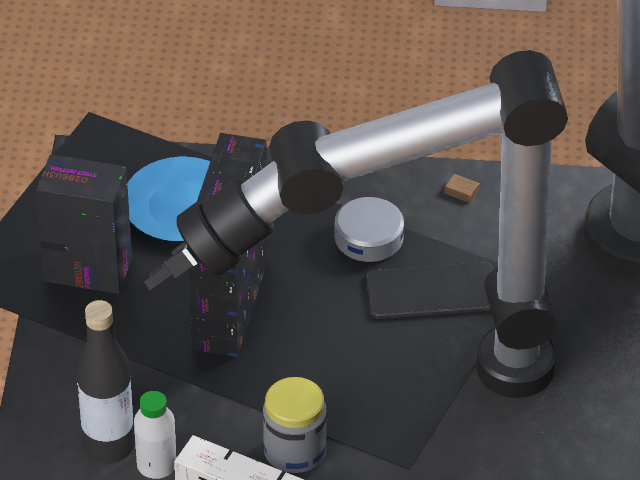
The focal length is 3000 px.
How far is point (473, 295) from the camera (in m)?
3.630
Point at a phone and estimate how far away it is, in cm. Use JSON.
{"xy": [428, 290], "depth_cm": 363.6}
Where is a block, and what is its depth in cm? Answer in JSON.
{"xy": [461, 188], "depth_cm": 374.9}
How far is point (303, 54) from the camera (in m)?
5.101
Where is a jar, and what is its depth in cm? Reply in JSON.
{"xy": [294, 425], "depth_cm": 338.8}
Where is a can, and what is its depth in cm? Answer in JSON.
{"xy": [369, 229], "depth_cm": 366.8}
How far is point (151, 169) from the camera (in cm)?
376.7
